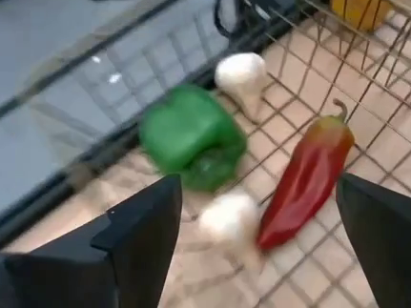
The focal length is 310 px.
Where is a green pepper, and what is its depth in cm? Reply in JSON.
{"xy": [192, 136], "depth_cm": 22.5}
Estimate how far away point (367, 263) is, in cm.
8.8
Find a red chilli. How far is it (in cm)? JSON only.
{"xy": [305, 183], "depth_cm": 24.1}
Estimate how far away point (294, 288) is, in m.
0.237
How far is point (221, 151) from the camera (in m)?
0.236
